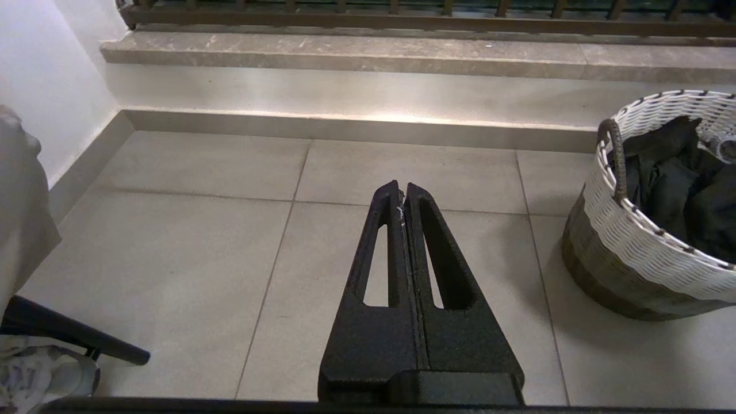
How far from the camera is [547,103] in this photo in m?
0.971

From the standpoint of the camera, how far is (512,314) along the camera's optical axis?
0.777 meters

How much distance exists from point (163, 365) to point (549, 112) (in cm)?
106.7

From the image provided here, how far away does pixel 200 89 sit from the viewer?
41.16 inches

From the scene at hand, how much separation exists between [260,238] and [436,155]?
53.0cm

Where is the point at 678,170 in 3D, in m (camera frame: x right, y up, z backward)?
(0.493, 0.057, -0.598)

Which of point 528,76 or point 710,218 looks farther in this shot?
point 528,76

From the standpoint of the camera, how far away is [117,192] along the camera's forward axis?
1.000 m

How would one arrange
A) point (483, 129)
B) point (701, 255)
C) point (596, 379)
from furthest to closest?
point (483, 129) > point (596, 379) > point (701, 255)

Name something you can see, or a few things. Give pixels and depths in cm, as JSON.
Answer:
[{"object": "basket", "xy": [633, 230], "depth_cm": 55.0}]

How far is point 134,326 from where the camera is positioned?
77.1 cm

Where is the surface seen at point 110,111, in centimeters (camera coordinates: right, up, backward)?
(-74.4, 27.2, -107.9)

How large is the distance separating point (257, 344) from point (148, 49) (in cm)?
76.4

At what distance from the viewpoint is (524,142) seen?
1.054 m

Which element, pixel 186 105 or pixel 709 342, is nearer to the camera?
pixel 709 342

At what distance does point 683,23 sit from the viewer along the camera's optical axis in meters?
0.861

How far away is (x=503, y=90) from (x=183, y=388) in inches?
38.30

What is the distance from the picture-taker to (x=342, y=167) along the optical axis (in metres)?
1.050
